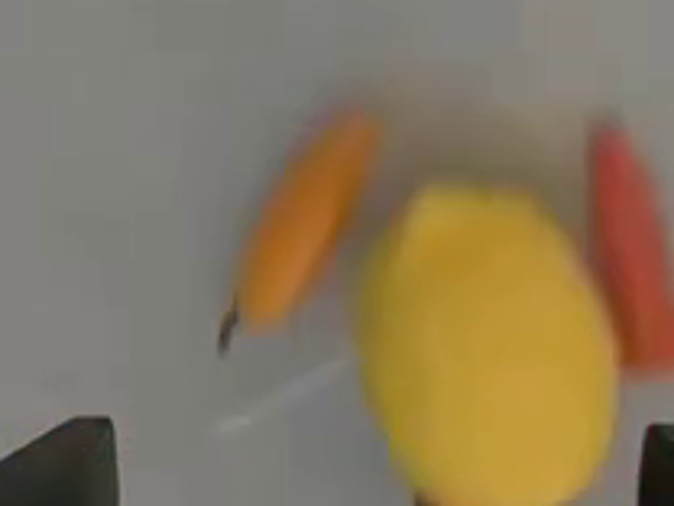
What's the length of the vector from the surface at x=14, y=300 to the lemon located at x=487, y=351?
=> approximately 5.0 in
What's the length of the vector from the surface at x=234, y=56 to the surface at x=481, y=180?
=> approximately 2.1 in
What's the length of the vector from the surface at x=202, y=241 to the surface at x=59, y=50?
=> approximately 2.0 in
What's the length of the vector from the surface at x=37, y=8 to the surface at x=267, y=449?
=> approximately 4.9 in
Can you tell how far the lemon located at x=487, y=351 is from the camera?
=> approximately 7.3 in
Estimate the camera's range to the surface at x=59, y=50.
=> approximately 8.4 in
